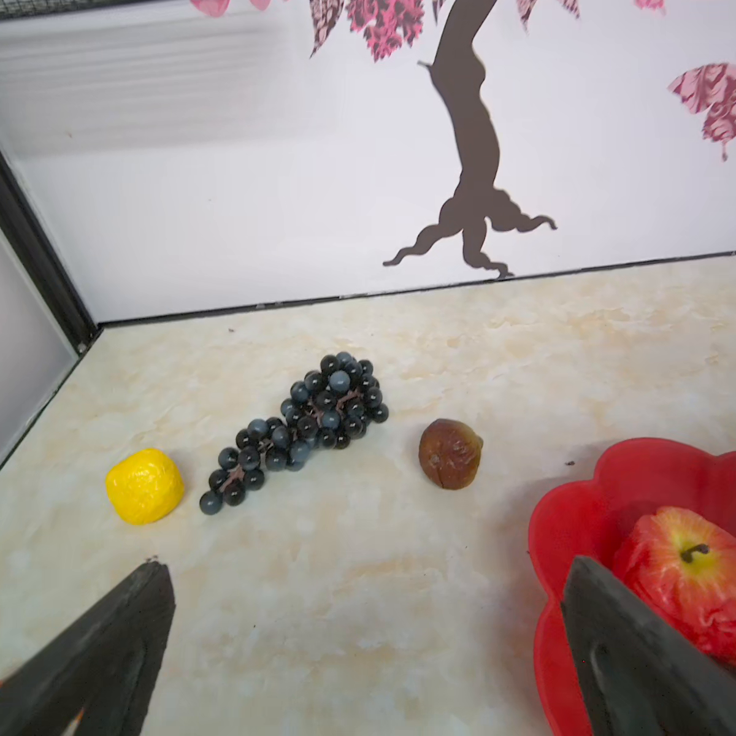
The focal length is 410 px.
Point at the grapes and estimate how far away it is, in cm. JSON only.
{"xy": [308, 421], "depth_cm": 34.9}
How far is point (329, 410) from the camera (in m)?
0.363
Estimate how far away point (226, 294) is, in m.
0.601
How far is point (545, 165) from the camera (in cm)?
54.4
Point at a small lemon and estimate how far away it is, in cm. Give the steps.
Pixel: (145, 486)
Edges: (128, 457), (163, 517)
Size in pixels = √((163 - 128)² + (517 - 457)²) = 69 px
True size ≈ 5.3 cm
Depth = focal length × true size / size in pixels = 410 × 5.3 / 69 = 31.5 cm
